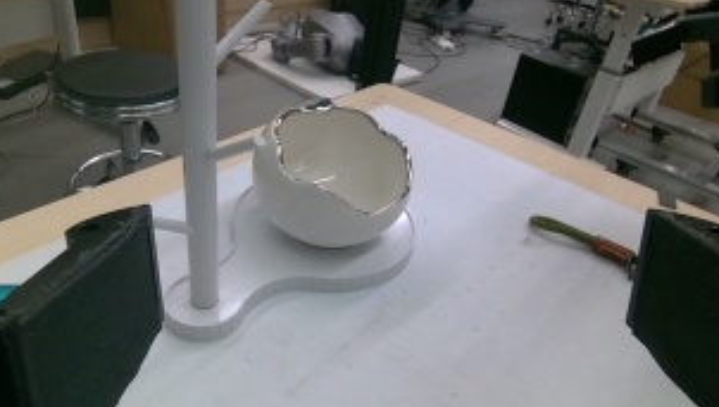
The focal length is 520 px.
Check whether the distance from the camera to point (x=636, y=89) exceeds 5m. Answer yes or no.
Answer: No
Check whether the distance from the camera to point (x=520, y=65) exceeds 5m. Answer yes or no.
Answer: No
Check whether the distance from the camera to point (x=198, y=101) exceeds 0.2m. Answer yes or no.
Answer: Yes
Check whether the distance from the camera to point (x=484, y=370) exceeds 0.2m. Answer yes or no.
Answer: Yes
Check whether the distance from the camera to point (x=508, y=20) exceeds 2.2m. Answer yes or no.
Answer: Yes
